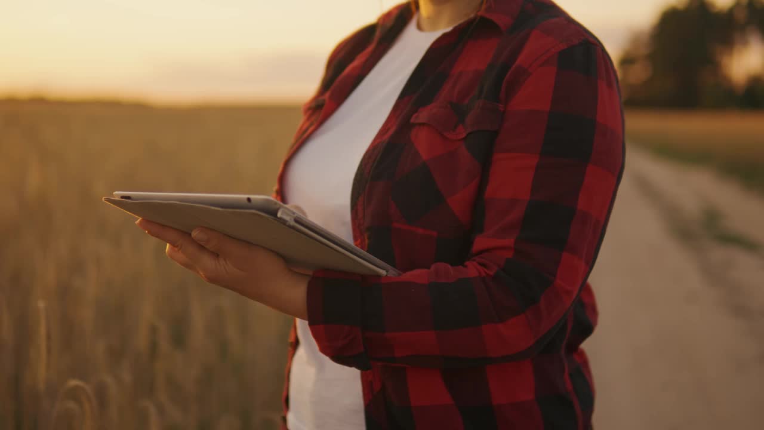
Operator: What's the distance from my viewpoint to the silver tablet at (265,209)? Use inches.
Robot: The camera is separated from the silver tablet at (265,209) by 33.4 inches.
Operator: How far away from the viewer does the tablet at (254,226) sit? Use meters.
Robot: From the lens, the tablet at (254,226) is about 0.875 meters away.
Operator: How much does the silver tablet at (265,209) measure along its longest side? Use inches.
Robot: The estimated length of the silver tablet at (265,209) is 9.7 inches.
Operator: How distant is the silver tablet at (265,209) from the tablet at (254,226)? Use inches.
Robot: The distance from the tablet at (254,226) to the silver tablet at (265,209) is 1.3 inches.
